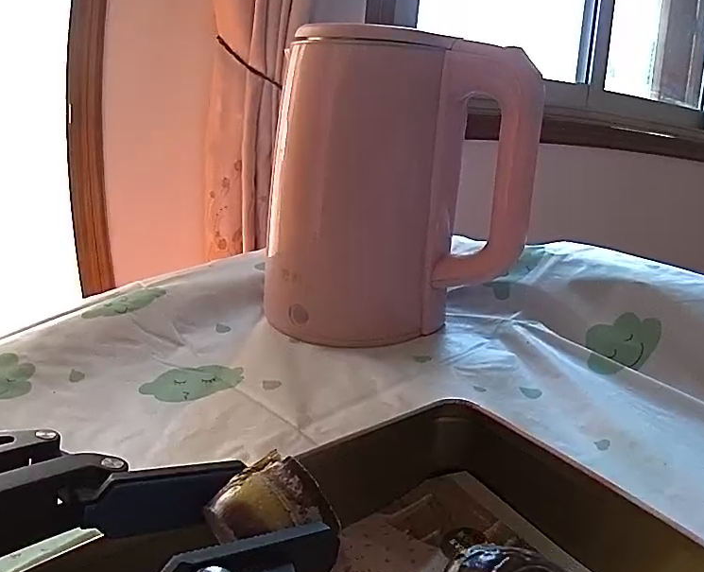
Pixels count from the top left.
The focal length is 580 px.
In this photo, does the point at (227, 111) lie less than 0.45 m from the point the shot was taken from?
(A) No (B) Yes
(A) No
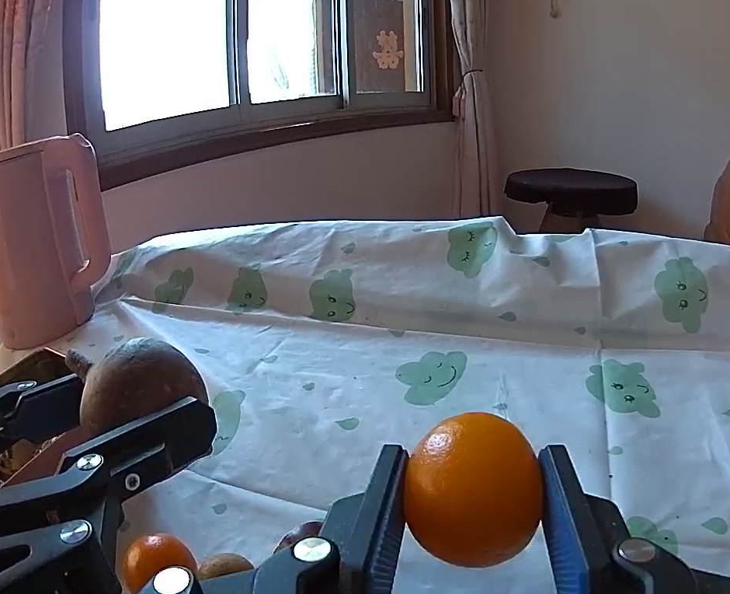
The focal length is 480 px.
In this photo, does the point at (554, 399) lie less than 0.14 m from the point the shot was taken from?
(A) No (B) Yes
(A) No
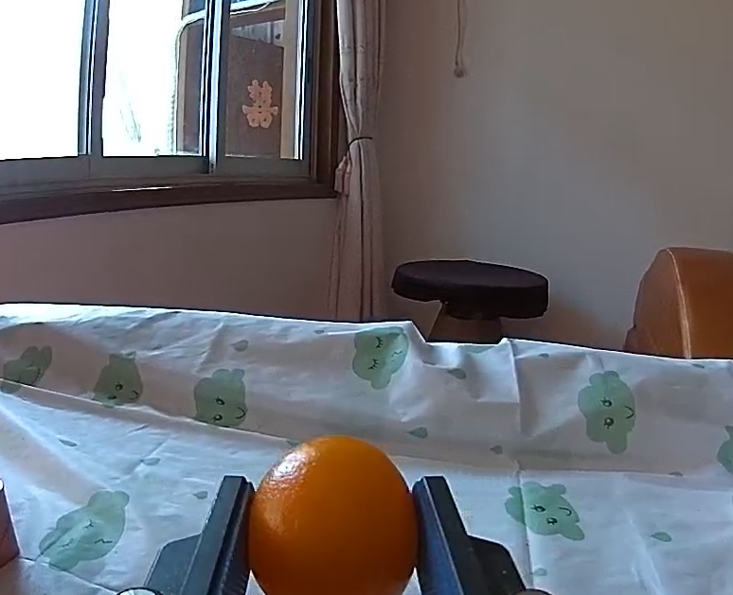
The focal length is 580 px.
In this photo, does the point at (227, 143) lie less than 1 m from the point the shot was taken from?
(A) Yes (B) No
(B) No
